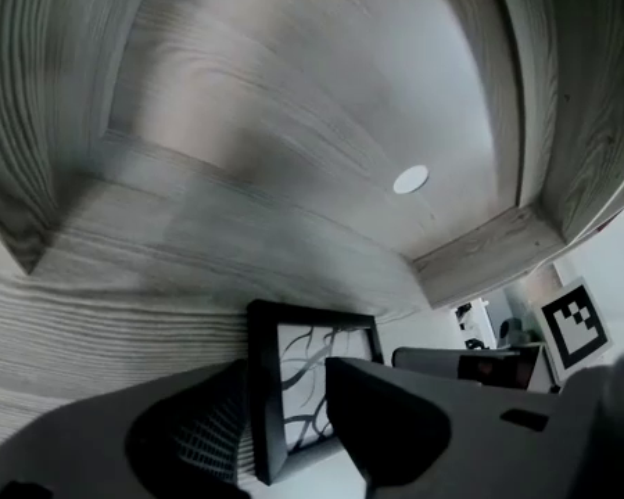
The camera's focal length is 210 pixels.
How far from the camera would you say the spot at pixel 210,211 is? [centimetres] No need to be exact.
15 cm.
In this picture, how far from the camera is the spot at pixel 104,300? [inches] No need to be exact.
3 in.
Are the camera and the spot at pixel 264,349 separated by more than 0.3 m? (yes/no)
No.
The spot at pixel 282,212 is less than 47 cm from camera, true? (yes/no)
Yes.
